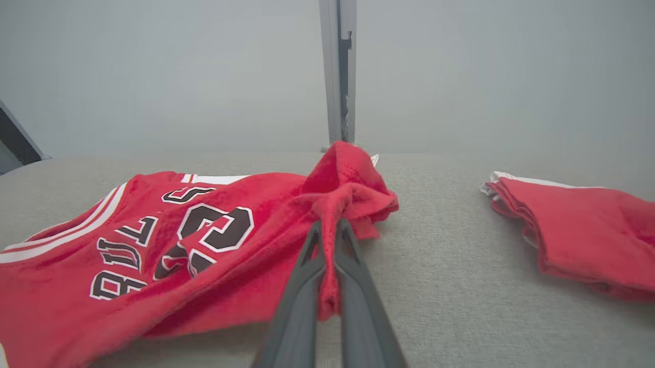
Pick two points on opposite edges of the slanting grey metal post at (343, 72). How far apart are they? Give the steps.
Real span ≈ 7.1 cm
Opposite edges: (324, 72), (355, 72)
Apparent span = 355 - 324 = 31 px
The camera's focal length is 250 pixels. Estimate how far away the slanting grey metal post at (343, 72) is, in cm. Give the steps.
Distance from the camera = focal length · real span / apparent span = 250 · 7.1 / 31 = 57.3 cm
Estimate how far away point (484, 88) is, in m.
0.56
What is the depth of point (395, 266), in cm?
21.7
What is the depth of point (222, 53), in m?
0.58
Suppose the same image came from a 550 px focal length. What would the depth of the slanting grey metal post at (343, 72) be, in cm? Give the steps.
Distance from the camera = focal length · real span / apparent span = 550 · 7.1 / 31 = 126.0 cm
